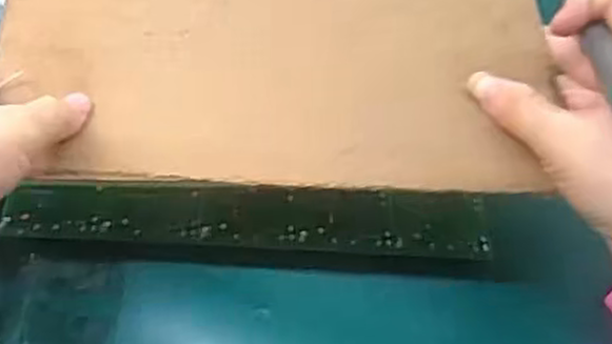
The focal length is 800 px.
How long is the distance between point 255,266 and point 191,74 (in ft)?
0.302

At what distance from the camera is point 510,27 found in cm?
37.7

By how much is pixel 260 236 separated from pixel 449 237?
88 millimetres

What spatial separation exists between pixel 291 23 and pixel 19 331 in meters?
0.181

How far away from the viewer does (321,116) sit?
34.5 cm

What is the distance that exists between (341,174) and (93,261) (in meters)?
0.120

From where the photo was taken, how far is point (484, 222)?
0.390m

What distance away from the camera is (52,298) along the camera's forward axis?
348 millimetres

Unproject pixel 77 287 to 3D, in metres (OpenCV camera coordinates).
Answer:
(-0.101, 0.051, 0.352)

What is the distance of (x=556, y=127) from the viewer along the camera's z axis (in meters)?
0.314

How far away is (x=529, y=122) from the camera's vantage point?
32.7 cm

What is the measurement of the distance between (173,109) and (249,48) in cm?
4.7

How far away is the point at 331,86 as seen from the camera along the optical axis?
352mm

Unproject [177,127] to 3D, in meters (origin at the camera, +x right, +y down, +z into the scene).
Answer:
(-0.055, -0.019, 0.338)

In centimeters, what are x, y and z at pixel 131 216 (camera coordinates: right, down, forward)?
(-8.1, 2.0, 36.8)

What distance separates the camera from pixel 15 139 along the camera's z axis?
274 mm

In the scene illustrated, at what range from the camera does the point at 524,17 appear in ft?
1.255
